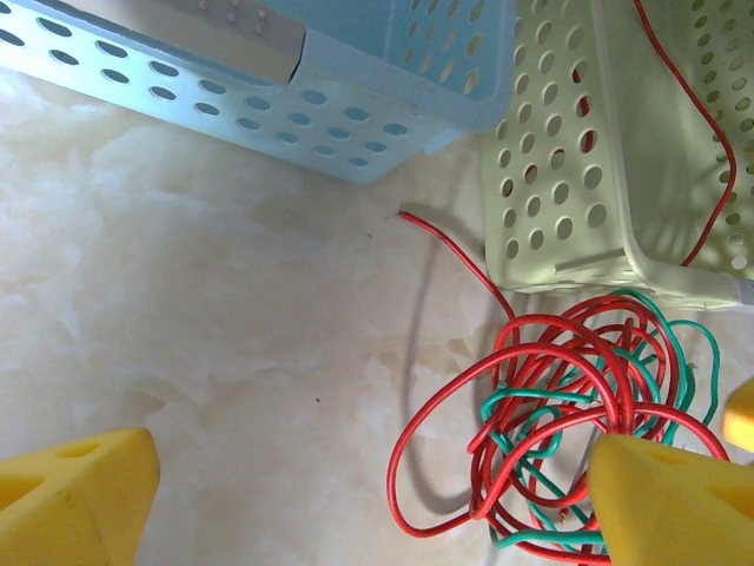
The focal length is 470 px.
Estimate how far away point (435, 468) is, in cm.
20.0
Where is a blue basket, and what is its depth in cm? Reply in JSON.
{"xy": [385, 81], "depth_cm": 12.3}
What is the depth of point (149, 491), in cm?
9.2
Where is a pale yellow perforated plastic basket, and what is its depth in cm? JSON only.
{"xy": [610, 215], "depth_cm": 15.6}
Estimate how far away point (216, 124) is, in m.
0.17
